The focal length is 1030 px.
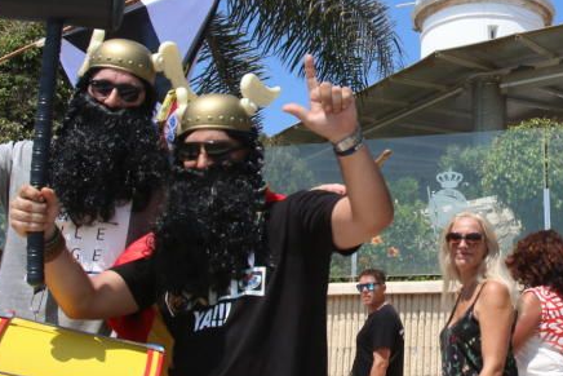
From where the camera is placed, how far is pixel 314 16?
40.6 ft

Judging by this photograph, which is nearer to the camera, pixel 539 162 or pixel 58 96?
pixel 539 162

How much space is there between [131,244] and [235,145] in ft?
1.63

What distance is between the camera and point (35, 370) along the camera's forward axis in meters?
2.69

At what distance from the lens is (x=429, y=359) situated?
903 cm

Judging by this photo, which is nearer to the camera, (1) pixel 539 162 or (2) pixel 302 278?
(2) pixel 302 278

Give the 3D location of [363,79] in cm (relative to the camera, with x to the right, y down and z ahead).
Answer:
(100, -133, 1263)

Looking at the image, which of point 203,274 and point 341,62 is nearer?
point 203,274

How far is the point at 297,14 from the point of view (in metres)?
12.4

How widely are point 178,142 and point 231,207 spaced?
0.96ft

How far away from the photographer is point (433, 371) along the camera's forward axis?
8.97m

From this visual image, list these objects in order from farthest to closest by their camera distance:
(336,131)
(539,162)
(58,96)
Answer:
(58,96)
(539,162)
(336,131)

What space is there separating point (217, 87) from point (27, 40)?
228 centimetres

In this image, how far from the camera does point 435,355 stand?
8.99 m

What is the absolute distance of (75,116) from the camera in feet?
11.0

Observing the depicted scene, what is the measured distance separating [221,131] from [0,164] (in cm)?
94

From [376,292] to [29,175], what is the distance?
548 centimetres

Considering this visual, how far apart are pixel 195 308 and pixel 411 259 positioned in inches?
269

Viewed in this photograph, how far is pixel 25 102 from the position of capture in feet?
42.8

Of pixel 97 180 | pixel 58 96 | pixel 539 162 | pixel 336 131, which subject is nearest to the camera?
pixel 336 131

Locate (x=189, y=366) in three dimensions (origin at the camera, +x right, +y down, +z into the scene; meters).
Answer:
(-0.24, 0.48, 2.87)

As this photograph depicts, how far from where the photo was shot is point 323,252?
2930 millimetres

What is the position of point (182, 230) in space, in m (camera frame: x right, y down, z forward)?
(-0.26, 0.11, 2.84)
